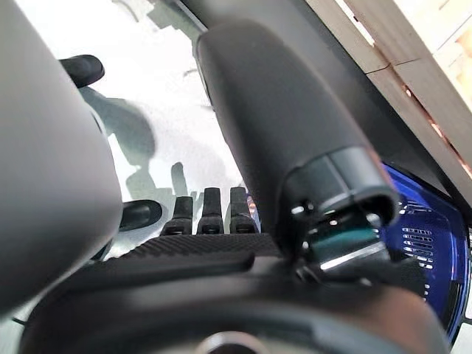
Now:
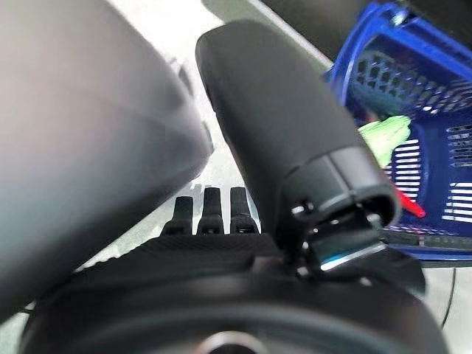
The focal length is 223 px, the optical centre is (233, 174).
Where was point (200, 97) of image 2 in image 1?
[202, 164]
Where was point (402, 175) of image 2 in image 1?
hidden
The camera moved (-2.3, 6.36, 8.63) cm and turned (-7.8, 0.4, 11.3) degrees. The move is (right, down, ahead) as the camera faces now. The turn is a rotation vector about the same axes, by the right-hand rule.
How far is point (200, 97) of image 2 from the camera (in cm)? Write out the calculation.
Match in image 1: (202, 164)
Lens distortion: small
Without the rotation = (202, 164) rotated by (7.8, -0.4, -11.3) degrees = (196, 140)
Disparity in y = 140 - 97 = 43 px
Pixels from centre = 140 - 174 = -34 px
Depth = (focal length * move down - pixels from centre * move ahead) / disparity = (223 * 6.36 - (-34) * 8.63) / 43 = (1418.28 - (-293.42)) / 43 = 1711.7 / 43 = 39.8 cm
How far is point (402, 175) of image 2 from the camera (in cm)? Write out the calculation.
Match in image 1: hidden, so can't triangulate
Depth ≈ 41.3 cm
